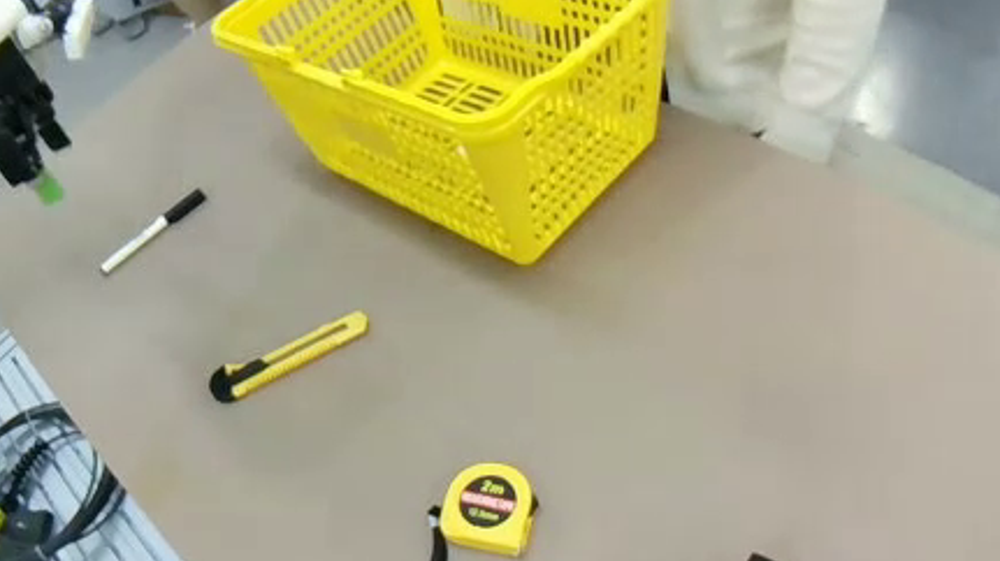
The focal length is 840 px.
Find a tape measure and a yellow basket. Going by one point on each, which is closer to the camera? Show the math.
Tape measure: pixel (486, 513), depth ~ 54.6 cm
Yellow basket: pixel (465, 59), depth ~ 85.4 cm
Depths: 54.6 < 85.4
Closer to the camera: tape measure
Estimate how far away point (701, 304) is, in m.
0.614
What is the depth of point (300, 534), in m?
0.599
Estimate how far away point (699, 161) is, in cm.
70.2
